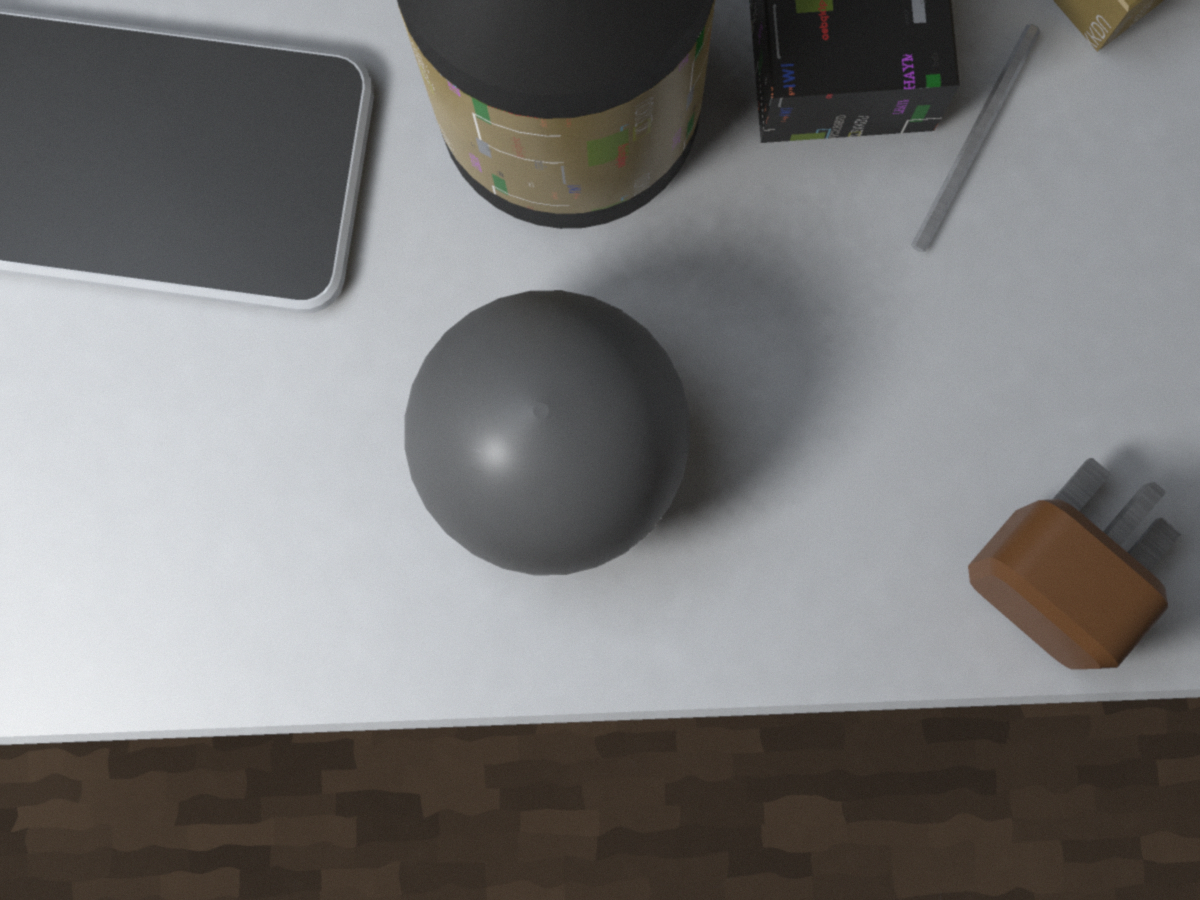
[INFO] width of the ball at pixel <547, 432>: 6.4 cm
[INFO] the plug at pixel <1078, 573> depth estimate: 39.7 cm
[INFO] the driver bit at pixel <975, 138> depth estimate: 44.9 cm
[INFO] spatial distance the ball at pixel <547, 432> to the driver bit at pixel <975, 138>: 15.0 cm
